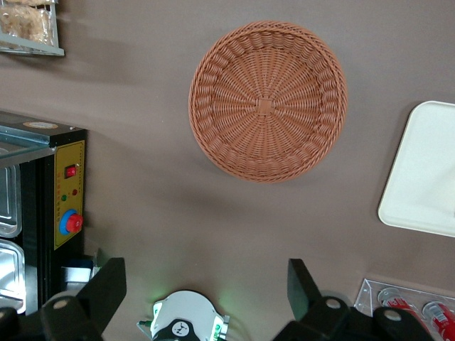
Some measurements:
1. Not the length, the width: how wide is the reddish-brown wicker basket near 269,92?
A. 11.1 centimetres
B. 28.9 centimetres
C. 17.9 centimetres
B
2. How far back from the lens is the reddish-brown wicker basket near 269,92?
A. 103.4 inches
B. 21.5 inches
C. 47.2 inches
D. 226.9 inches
B
